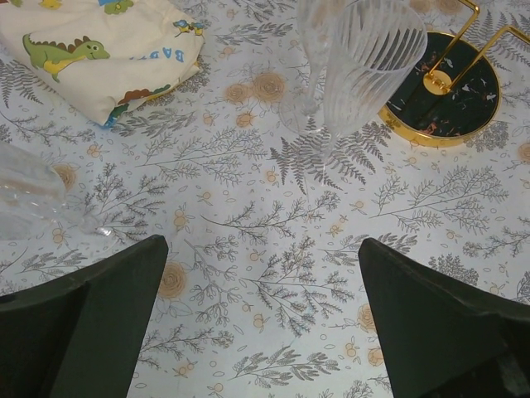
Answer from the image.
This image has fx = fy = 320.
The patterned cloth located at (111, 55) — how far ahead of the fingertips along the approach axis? About 28.9 centimeters.
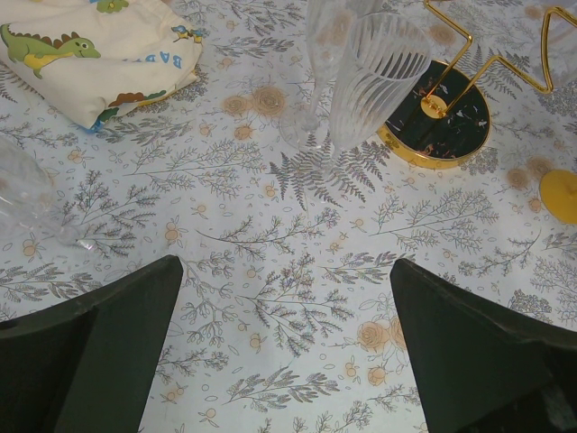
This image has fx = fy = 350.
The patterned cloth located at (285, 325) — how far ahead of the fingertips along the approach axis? About 6.5 centimeters.
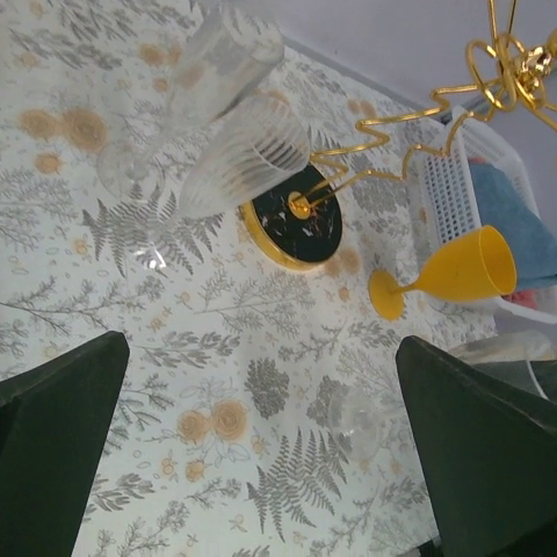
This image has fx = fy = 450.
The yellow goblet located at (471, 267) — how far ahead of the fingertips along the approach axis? About 26.0 centimeters.
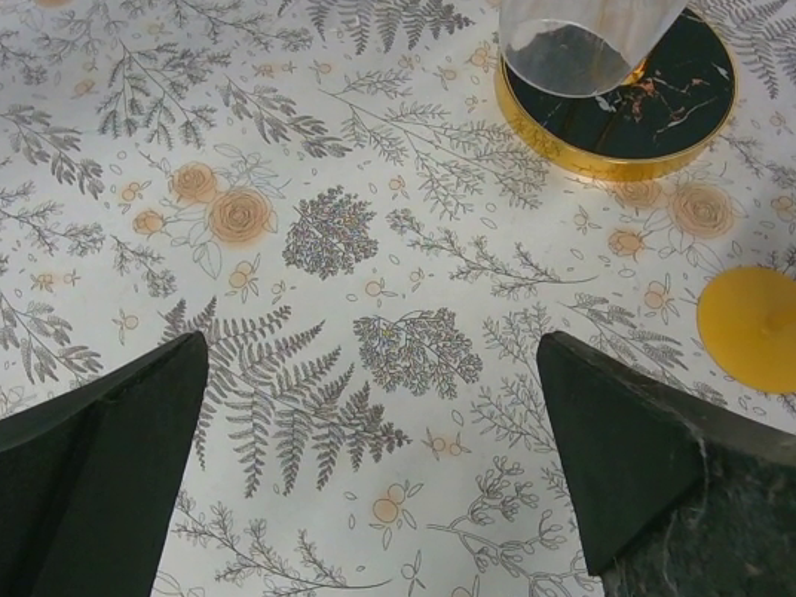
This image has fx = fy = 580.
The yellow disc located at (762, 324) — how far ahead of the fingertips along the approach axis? About 10.6 centimeters.
